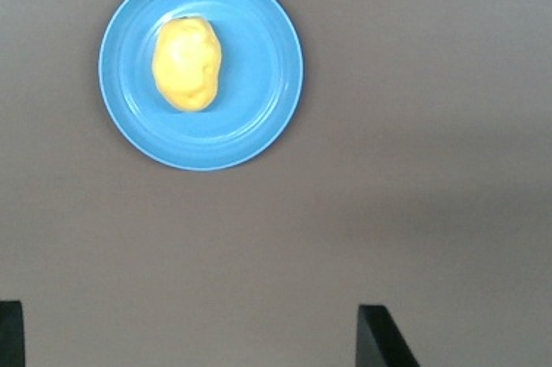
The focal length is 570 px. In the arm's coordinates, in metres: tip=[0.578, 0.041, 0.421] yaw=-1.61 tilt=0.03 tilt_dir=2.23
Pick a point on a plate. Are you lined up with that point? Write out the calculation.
Plate: pixel (251, 111)
Going straight down, the gripper lands at: (227, 114)
Offset right in the image ≈ 0.023 m
Offset up in the image ≈ 0.002 m
Image right, in the arm's axes = (cos(yaw), sin(yaw)) = (cos(-1.61), sin(-1.61)) = (-0.039, -0.999)
Image up, in the arm's axes = (-sin(yaw), cos(yaw)) = (0.999, -0.039)
Move = offset right × image right + offset up × image up = 0.023 × (-0.039, -0.999) + 0.002 × (0.999, -0.039) = (0.001, -0.023) m
Goal = tip + move = (0.578, 0.041) + (0.001, -0.023) = (0.579, 0.018) m
Distance to move = √(0.001² + (-0.023)²) = 0.023 m
Lined up (within 0.02 m)? 0.023 ≥ 0.02, so no
